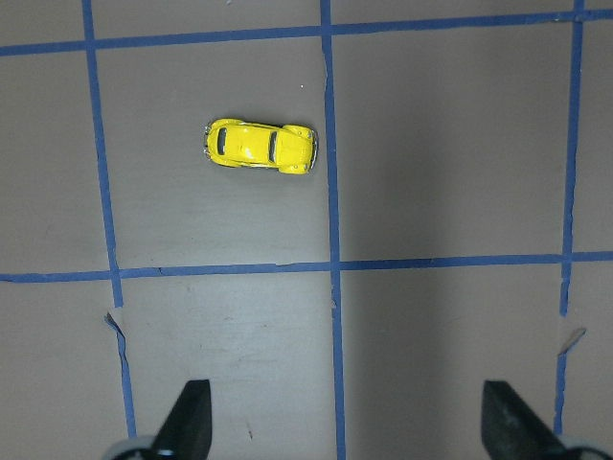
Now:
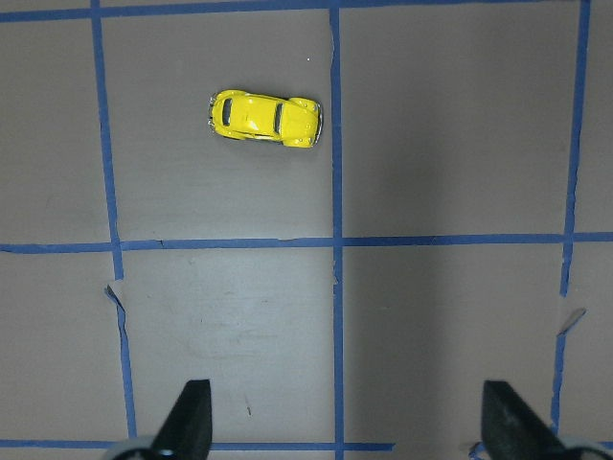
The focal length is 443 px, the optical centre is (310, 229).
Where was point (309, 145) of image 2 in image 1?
[305, 171]
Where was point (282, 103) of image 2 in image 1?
[276, 131]
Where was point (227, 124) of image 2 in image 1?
[222, 152]
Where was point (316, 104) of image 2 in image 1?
[310, 131]
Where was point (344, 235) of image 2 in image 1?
[341, 259]
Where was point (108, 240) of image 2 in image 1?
[107, 268]
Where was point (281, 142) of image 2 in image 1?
[276, 169]
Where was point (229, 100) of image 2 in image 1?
[223, 129]
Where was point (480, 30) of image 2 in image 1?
[472, 53]
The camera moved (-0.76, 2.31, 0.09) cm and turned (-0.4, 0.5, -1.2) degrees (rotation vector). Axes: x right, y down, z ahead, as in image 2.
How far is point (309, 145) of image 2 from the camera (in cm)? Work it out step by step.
In image 1: (305, 171)
Lens distortion: small
Without the rotation = (305, 171) rotated by (0.4, -0.5, 1.2) degrees = (302, 168)
Parallax in y = 168 - 145 = 23 px
Pixels from centre = 168 - 229 = -61 px
Depth = (focal length · move down - pixels from centre · move ahead) / parallax = (443 · 2.31 - (-61) · 0.09) / 23 = (1023.33 - (-5.49)) / 23 = 1028.82 / 23 = 44.7 cm
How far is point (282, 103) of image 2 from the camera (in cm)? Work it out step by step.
In image 1: (276, 131)
Lens distortion: small
Without the rotation = (276, 131) rotated by (0.4, -0.5, 1.2) degrees = (274, 127)
Parallax in y = 127 - 103 = 24 px
Pixels from centre = 127 - 229 = -102 px
Depth = (focal length · move down - pixels from centre · move ahead) / parallax = (443 · 2.31 - (-102) · 0.09) / 24 = (1023.33 - (-9.18)) / 24 = 1032.51 / 24 = 43.0 cm
